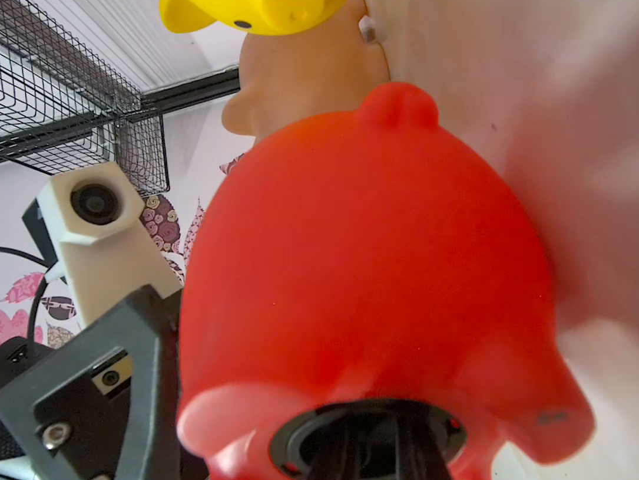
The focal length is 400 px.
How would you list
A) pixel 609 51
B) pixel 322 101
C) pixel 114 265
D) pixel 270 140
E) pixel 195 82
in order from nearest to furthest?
1. pixel 609 51
2. pixel 270 140
3. pixel 114 265
4. pixel 322 101
5. pixel 195 82

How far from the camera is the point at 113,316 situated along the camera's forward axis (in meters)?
0.124

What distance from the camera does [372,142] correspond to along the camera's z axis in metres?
0.098

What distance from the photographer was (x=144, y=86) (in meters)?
0.735

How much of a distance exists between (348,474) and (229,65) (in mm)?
747

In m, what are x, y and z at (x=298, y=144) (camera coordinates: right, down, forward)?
(-0.005, -0.024, 0.103)

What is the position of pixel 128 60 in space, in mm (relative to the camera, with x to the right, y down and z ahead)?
(-299, -270, 667)

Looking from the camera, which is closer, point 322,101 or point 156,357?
point 156,357

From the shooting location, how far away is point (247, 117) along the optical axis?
26.8cm

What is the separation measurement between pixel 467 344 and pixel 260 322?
43 millimetres

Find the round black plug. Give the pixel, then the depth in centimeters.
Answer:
(294, 443), 8.8 centimeters

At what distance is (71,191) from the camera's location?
201 mm

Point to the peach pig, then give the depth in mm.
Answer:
[308,72], 250 mm

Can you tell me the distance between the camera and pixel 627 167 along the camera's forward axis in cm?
6.5

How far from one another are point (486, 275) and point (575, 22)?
1.99 inches

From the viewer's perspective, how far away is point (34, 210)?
0.692ft

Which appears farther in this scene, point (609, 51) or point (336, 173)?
point (336, 173)

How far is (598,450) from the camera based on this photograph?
0.110 m
